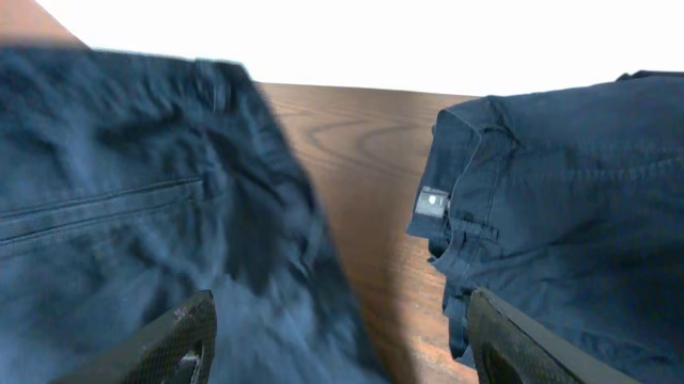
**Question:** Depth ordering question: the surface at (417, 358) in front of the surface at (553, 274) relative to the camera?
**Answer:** no

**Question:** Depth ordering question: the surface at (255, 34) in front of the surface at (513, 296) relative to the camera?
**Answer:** no

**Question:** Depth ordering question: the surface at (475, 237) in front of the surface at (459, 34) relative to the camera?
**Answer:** yes

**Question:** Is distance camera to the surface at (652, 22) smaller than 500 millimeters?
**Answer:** yes

